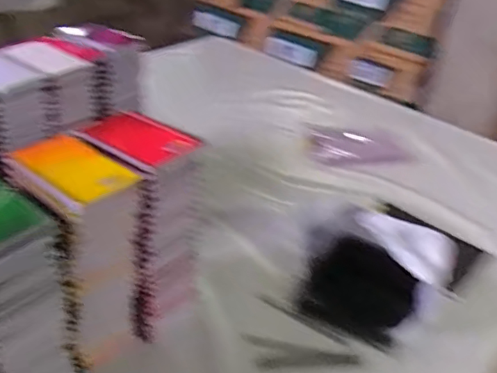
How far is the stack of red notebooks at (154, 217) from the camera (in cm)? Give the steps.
Edges: (89, 124), (152, 339)
Actual size ~ 29.3 cm
Size in the image = sqrt((152 - 89)**2 + (339 - 124)**2) = 224 px
Focal length ~ 520 px
Depth = focal length * actual size / size in the image = 520 * 29.3 / 224 = 68.0 cm
